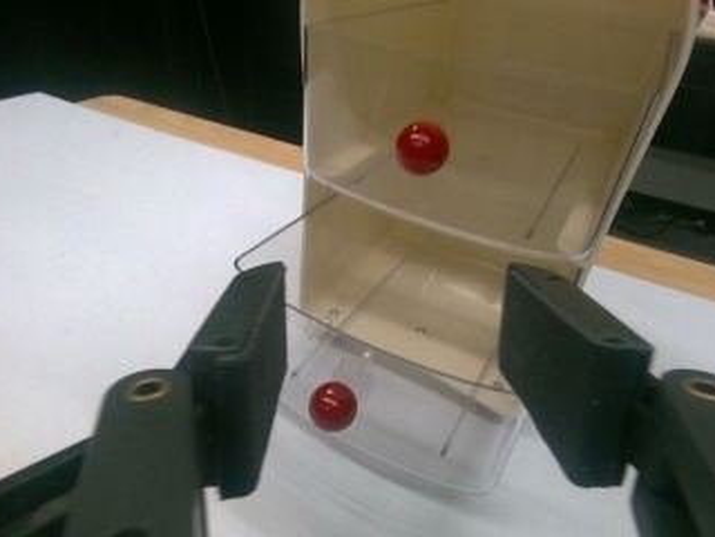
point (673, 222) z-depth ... 1860 mm
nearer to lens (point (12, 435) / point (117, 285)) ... point (12, 435)
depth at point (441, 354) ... 249 mm
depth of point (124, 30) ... 1383 mm
